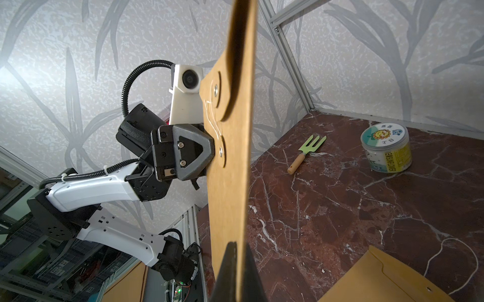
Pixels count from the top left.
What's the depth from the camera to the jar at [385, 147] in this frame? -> Somewhere near 37.4 centimetres.
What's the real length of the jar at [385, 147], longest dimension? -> It measures roughly 11.2 centimetres.
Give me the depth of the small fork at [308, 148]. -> About 62.6 centimetres from the camera.
